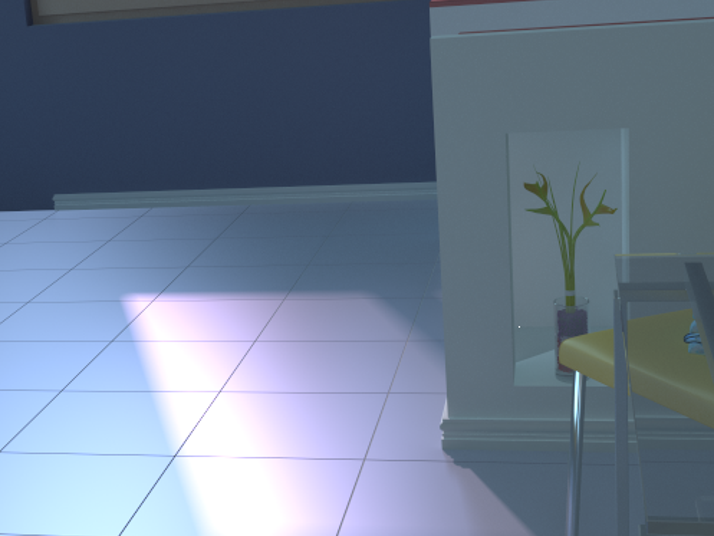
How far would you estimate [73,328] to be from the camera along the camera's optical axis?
343 cm

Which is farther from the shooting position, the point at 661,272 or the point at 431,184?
the point at 431,184

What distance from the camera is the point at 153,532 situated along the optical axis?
2.25 m

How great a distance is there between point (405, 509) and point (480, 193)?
60cm

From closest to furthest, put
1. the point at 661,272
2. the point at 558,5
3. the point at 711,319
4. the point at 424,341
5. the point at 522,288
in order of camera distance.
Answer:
the point at 711,319 → the point at 661,272 → the point at 522,288 → the point at 424,341 → the point at 558,5

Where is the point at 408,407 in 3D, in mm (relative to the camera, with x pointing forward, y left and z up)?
(2752, -110, -299)

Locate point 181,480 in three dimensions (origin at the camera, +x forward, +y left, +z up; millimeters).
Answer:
(2453, 340, -412)

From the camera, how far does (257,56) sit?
4622mm

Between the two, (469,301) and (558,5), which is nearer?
(469,301)

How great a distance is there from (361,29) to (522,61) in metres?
2.30

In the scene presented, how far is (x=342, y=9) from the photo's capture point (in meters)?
4.53

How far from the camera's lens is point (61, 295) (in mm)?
3751

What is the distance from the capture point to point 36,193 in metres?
4.91

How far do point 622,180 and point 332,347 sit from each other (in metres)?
0.88

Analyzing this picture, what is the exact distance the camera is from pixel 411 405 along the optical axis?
2.76 meters

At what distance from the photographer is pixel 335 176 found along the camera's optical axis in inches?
185

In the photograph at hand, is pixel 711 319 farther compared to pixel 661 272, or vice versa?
pixel 661 272

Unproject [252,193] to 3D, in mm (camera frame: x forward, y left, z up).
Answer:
(4757, 394, 280)

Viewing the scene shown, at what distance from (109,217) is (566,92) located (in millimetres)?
2738

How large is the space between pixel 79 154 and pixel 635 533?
320 cm

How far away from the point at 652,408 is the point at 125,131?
386 centimetres

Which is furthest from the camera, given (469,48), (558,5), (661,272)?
(558,5)

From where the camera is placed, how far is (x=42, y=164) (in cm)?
487
